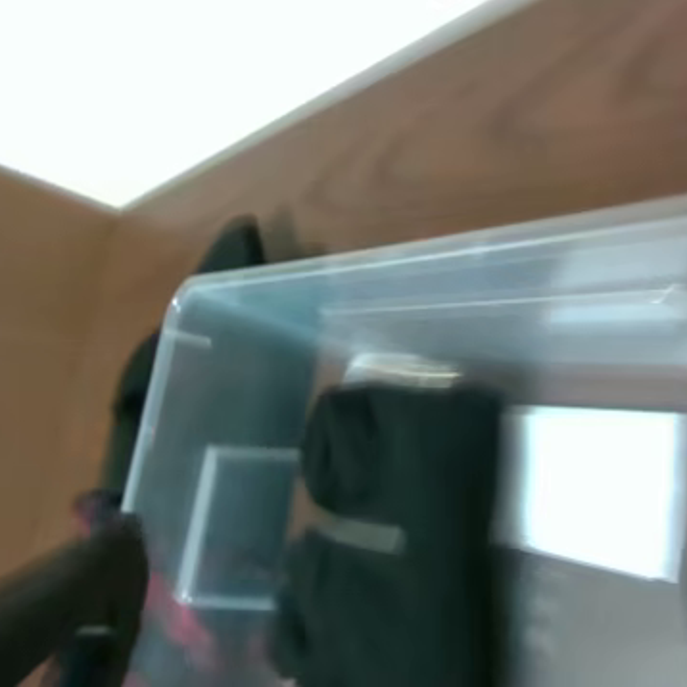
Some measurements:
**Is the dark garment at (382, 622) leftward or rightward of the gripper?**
left

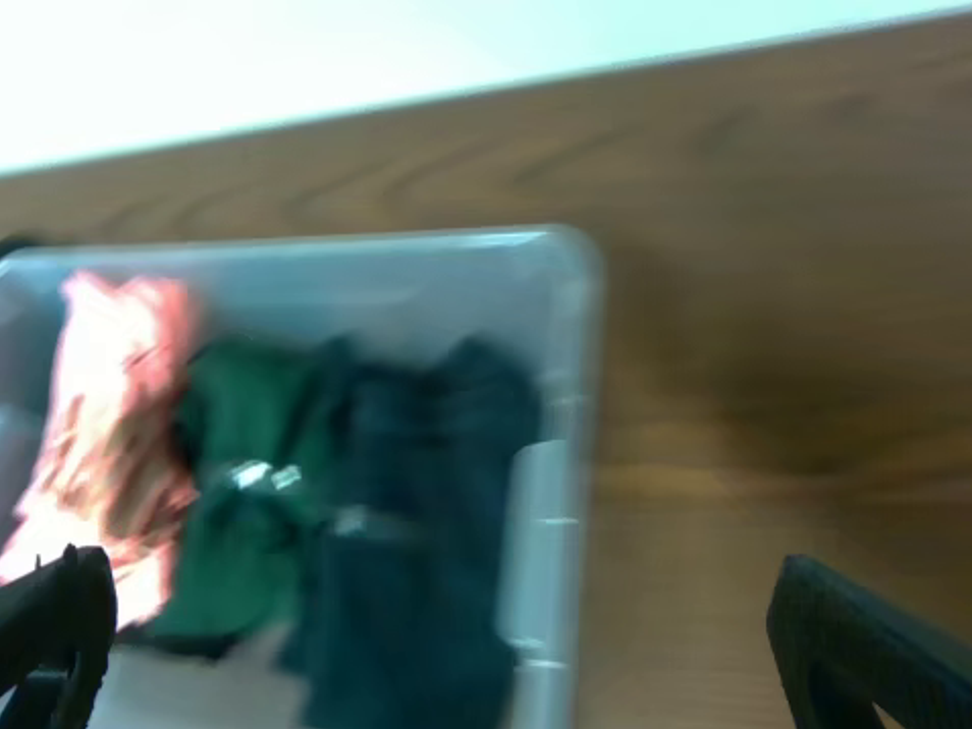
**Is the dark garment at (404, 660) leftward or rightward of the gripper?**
left

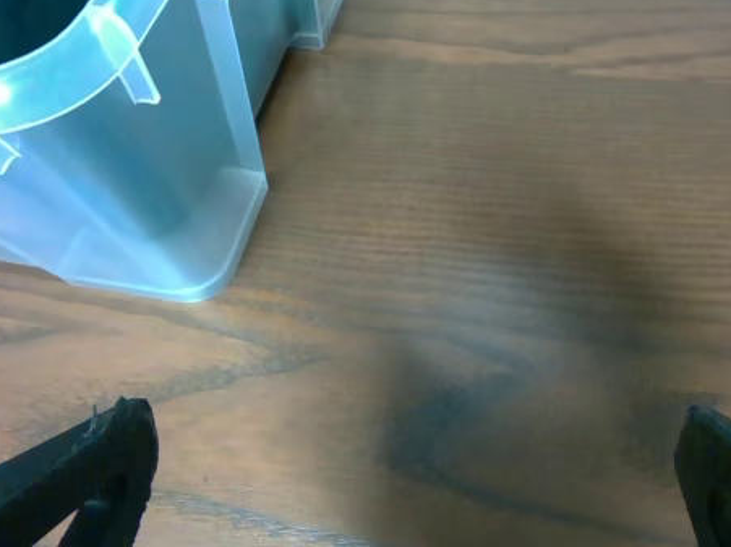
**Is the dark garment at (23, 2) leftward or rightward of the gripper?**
left

